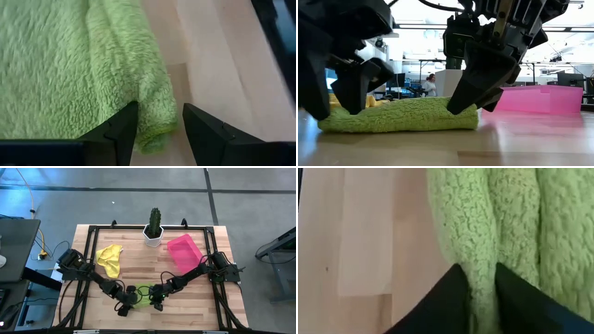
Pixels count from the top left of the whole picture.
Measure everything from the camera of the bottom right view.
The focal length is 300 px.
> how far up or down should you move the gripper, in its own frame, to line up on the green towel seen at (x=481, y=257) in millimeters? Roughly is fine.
Up by 11 mm.
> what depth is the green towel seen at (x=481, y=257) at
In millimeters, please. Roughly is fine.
98 mm.
